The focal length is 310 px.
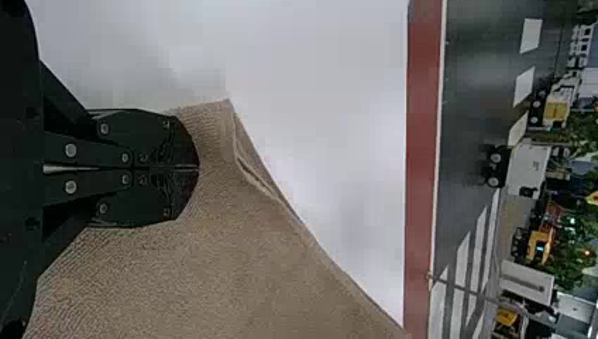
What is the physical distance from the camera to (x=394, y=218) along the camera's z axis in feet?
1.566

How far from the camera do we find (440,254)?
11.841 feet

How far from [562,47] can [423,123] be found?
10.538m

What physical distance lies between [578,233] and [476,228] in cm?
854.4

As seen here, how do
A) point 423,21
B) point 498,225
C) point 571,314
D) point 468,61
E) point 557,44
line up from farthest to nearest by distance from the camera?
point 571,314, point 557,44, point 498,225, point 468,61, point 423,21

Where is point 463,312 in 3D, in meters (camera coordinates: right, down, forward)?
(2.792, 2.460, 5.150)

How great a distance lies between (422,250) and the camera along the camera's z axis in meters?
3.091

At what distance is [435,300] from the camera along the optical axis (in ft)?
12.225

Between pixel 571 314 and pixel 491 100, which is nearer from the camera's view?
pixel 491 100

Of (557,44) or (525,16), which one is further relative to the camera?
(557,44)

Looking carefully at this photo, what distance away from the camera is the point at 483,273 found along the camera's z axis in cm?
585.0

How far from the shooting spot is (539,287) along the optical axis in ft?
19.545

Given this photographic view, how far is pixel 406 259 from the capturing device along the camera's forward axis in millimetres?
2791

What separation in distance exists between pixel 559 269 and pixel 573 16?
8.234 metres

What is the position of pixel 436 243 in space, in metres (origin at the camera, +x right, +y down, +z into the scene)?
(1.538, 0.844, 3.407)

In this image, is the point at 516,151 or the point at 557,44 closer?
the point at 516,151

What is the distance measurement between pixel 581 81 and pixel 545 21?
21.134 feet

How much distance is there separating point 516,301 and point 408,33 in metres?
7.670

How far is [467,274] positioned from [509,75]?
129.93 inches

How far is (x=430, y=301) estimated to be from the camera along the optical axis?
3.603m

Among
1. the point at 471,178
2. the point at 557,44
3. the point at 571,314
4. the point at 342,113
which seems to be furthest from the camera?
the point at 571,314

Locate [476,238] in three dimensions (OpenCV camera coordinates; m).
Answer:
(2.853, 1.125, 4.895)

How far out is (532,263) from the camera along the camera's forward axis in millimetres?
7563
